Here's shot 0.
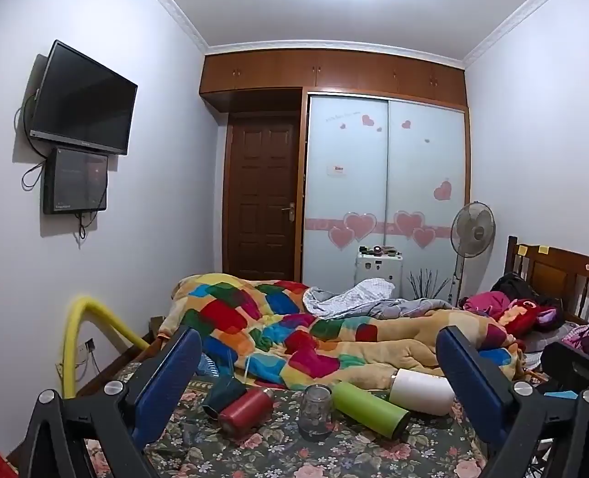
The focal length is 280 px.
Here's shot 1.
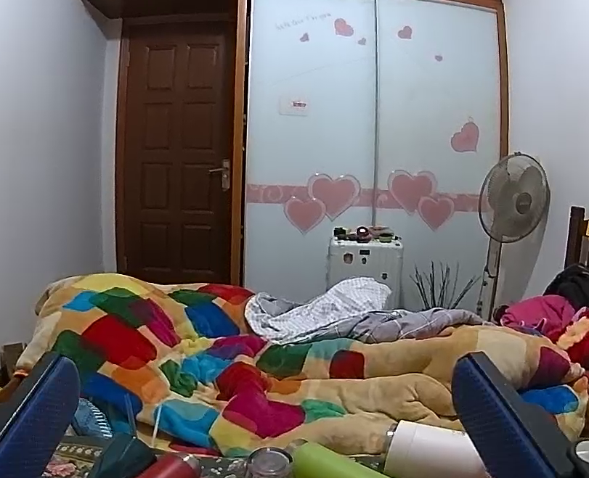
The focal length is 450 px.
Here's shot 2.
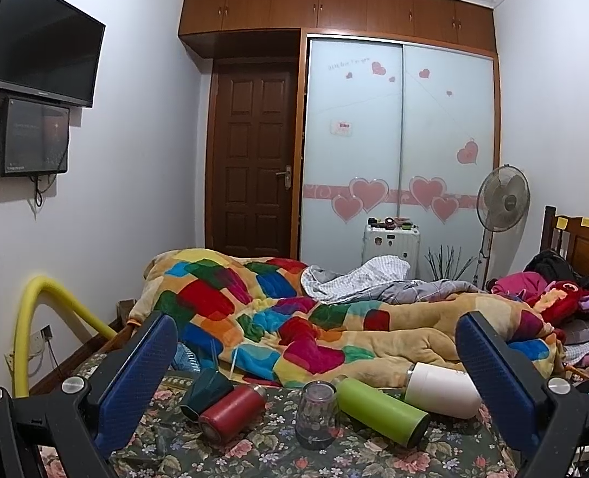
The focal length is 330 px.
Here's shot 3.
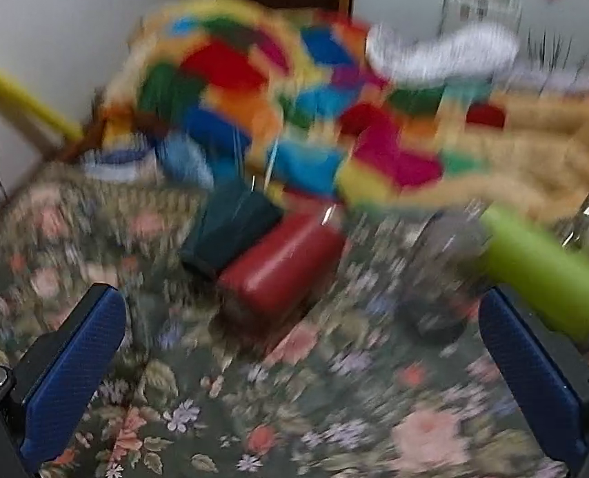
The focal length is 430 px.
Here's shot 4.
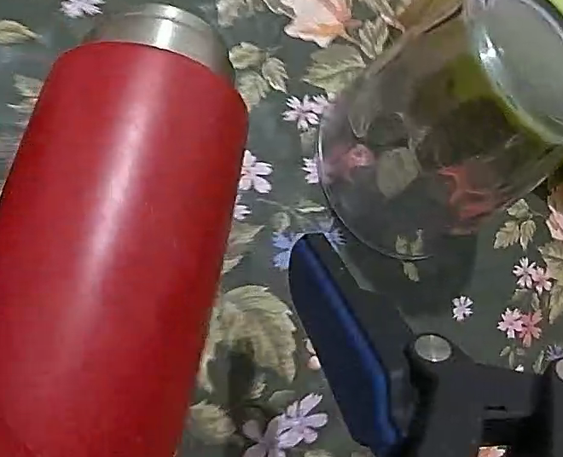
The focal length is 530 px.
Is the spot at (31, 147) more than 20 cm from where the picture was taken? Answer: No.
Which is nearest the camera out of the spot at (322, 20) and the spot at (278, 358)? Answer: The spot at (278, 358).
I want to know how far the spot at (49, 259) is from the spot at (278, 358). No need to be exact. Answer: Around 9 cm.
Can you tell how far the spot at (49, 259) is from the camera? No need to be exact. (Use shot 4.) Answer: Around 10 cm.
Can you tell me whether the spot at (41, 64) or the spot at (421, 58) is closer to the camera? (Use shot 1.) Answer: The spot at (41, 64).
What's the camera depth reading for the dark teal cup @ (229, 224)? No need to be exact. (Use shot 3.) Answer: Around 35 cm.
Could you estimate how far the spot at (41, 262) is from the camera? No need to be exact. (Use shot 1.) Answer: Around 208 cm.
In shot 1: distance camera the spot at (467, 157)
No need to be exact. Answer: Around 241 cm.
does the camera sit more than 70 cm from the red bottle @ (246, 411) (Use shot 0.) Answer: No.
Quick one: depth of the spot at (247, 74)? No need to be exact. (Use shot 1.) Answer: Around 231 cm.
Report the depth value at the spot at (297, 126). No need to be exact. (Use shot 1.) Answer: Around 237 cm.
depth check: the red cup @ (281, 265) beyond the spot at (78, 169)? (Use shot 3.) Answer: No.
